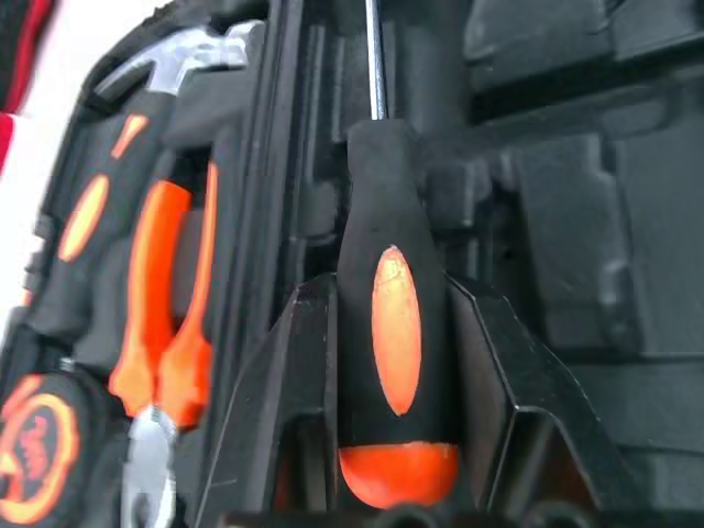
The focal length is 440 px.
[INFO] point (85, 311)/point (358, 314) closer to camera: point (358, 314)
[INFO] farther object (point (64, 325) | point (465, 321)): point (64, 325)
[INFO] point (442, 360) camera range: 7.7 centimetres
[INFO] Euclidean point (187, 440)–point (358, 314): 7.5 centimetres
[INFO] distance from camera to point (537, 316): 9.1 centimetres
